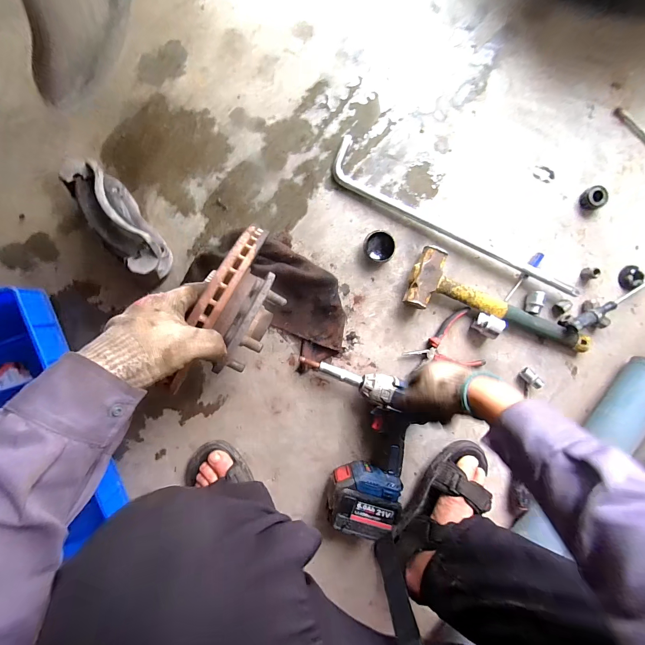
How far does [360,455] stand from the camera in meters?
0.568

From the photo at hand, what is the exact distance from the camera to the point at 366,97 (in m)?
0.554

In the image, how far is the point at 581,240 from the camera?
1.915 ft

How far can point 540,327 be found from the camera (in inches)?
22.22

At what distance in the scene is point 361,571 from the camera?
587mm

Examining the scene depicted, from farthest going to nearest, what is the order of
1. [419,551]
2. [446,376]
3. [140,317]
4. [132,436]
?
1. [132,436]
2. [419,551]
3. [446,376]
4. [140,317]

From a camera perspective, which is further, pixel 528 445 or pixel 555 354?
pixel 555 354

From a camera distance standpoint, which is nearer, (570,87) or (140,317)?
(140,317)

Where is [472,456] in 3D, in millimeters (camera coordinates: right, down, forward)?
(268, 240, 541)

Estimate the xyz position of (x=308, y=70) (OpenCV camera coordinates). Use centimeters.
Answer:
(-2.5, -45.1, 54.0)

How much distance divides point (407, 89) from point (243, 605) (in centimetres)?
73.3

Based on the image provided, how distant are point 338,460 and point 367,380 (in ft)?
0.572

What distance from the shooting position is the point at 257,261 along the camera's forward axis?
520 millimetres

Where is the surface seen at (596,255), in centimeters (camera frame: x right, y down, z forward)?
(51.5, -12.6, 56.9)

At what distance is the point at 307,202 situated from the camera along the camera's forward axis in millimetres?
552

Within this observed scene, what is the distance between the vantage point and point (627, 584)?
220 mm

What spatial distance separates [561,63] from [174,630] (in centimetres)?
93.9

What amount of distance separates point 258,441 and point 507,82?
2.689ft

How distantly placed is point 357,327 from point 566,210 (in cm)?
45.4

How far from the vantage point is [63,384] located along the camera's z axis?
0.765 ft

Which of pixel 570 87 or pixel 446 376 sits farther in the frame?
pixel 570 87

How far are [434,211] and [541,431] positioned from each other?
0.412 m

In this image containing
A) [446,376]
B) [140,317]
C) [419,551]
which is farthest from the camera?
[419,551]
